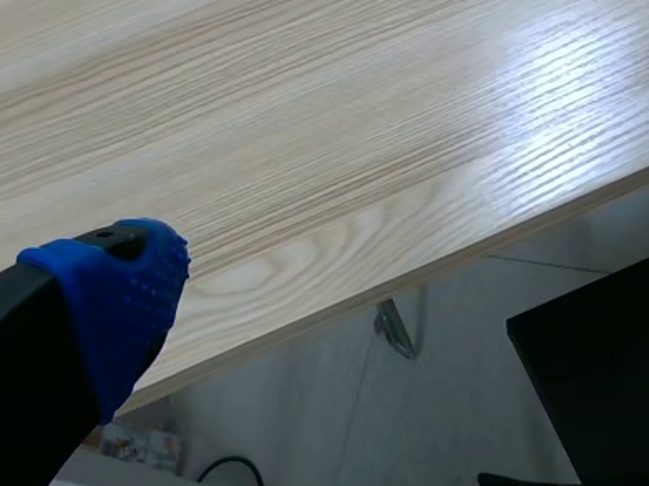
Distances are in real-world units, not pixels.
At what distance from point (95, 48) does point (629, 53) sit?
0.285 meters

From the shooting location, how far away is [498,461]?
2.973ft

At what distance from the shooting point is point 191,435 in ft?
3.469

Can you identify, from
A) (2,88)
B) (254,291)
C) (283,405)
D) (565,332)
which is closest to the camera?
(254,291)

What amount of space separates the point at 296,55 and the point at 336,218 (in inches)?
3.94

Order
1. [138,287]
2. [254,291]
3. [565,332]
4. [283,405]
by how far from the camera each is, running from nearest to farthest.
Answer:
[138,287] → [254,291] → [565,332] → [283,405]

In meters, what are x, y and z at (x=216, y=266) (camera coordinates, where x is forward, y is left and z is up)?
(0.293, 0.047, -0.010)

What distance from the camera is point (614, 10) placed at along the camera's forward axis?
0.295 metres

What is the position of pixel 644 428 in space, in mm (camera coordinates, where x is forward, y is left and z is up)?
(427, -218, -127)

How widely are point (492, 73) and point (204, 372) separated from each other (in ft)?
0.608

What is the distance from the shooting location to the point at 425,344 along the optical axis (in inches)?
39.75

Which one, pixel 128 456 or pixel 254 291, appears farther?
pixel 128 456

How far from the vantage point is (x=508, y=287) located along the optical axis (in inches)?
39.82

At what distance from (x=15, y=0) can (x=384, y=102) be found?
25.8 centimetres

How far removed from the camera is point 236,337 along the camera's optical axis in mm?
276

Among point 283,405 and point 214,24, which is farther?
point 283,405

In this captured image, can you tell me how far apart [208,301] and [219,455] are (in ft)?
2.657

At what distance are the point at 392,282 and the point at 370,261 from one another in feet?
0.043

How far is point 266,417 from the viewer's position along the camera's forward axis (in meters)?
1.034

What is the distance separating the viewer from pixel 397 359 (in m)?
1.012

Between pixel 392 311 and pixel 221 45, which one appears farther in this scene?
pixel 392 311

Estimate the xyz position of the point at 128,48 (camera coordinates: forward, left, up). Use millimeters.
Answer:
(371, 108, 108)

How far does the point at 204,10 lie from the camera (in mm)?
368
